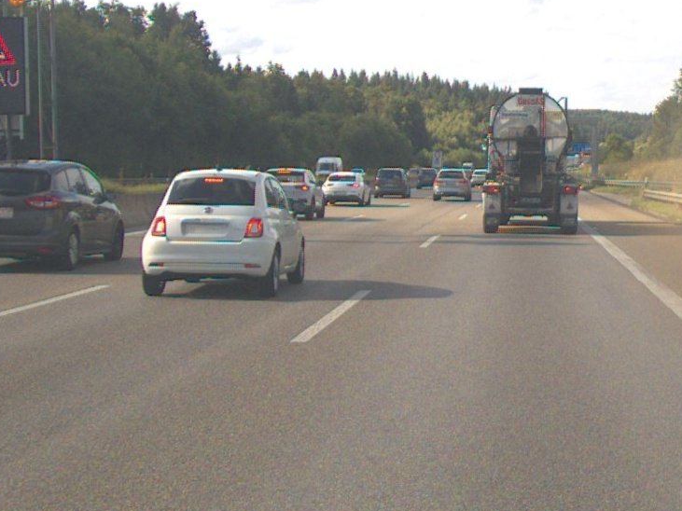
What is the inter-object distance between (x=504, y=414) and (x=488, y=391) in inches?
35.0

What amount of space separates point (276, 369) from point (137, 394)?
1413 millimetres

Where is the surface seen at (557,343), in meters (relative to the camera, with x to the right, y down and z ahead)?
(1.95, 0.77, 13.57)

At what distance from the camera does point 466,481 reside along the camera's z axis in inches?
299

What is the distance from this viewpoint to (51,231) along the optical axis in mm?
22248

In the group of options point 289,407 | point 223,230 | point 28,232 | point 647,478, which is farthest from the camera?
point 28,232

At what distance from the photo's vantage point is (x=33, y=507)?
7206mm

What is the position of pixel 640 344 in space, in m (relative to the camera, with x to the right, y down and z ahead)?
(2.69, 0.78, 13.42)

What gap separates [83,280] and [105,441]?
1320cm

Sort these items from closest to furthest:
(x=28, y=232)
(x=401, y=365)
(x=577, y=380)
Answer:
(x=577, y=380)
(x=401, y=365)
(x=28, y=232)

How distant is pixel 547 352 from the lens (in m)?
12.9

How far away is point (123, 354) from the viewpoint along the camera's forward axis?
13.1 meters

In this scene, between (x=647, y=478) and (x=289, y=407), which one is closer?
(x=647, y=478)

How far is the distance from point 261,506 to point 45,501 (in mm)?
1019

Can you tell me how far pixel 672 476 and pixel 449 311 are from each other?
31.2 feet

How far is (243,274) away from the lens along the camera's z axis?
17.6 metres

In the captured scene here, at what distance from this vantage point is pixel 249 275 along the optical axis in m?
17.6

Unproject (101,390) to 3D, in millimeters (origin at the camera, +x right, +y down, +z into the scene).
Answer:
(-1659, 896, 11011)

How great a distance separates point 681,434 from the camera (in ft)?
28.8

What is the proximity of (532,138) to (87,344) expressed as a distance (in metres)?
25.5

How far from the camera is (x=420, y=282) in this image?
21.4 m

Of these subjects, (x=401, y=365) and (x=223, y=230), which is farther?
(x=223, y=230)

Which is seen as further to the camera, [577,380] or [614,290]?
[614,290]
